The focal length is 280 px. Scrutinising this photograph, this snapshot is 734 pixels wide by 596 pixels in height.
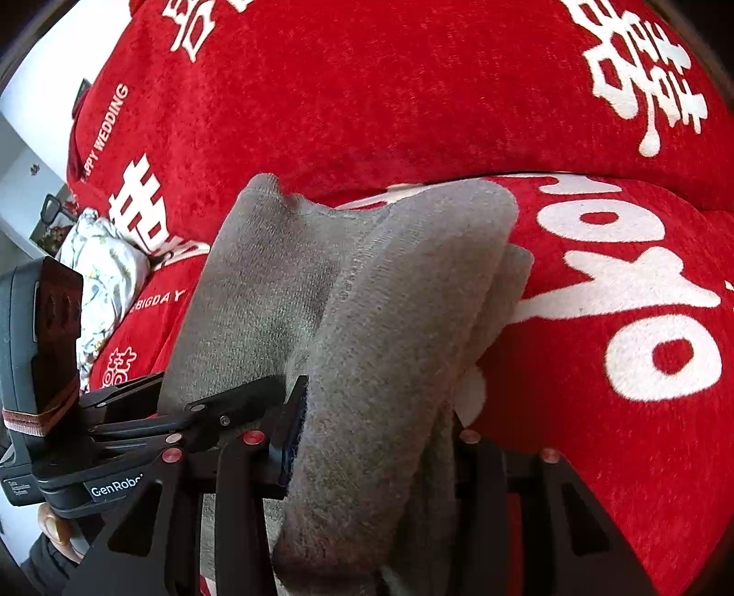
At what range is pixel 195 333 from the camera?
147 mm

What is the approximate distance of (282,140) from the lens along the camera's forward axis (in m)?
0.257

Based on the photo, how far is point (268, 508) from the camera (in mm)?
99

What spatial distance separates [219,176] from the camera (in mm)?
311

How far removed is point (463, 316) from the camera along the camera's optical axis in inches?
3.25

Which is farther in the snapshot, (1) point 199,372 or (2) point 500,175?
(2) point 500,175

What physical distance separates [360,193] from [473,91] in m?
0.183

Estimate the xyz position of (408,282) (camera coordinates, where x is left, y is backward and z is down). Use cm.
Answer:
(-1.5, -8.8, -1.0)

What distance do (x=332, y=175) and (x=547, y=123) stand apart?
0.231m

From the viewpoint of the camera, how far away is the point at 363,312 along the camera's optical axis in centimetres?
9.0

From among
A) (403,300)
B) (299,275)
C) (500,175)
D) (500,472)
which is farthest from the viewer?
(500,175)

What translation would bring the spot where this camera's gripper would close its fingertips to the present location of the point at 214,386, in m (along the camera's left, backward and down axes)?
(0.079, -0.004, 0.002)

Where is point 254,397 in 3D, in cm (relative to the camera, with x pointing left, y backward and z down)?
(5.1, -12.7, 4.1)

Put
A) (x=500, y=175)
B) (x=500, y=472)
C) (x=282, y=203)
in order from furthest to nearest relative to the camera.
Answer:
(x=500, y=175) > (x=282, y=203) > (x=500, y=472)

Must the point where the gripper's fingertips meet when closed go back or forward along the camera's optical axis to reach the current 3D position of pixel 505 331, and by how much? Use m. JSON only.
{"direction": "forward", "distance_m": 0.030}

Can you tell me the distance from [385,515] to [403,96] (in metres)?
0.276

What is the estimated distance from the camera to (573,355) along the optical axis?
0.131 m

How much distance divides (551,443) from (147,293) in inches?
29.55

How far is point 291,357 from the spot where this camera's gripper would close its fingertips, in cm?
4.1

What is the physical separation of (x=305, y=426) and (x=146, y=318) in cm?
58.1

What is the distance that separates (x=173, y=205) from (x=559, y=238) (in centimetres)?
56.4

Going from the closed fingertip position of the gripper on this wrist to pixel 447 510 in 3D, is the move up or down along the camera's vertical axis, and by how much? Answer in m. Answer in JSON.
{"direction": "down", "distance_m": 0.018}

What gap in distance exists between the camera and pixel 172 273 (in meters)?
0.534

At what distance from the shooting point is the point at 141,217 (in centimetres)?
48.1

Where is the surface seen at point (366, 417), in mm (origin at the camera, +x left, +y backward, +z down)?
(-2, -73, 28)

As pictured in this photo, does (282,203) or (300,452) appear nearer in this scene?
(300,452)

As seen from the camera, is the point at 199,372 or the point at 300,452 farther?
the point at 199,372
